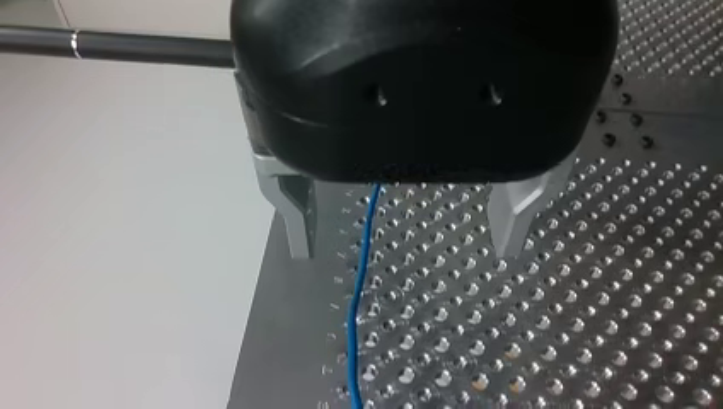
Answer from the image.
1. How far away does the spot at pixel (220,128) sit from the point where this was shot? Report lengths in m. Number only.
0.445
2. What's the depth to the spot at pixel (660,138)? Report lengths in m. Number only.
0.428
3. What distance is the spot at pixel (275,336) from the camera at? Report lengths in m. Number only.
0.296
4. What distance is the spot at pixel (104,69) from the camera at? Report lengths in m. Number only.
0.511
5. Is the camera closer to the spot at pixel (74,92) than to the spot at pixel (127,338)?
No
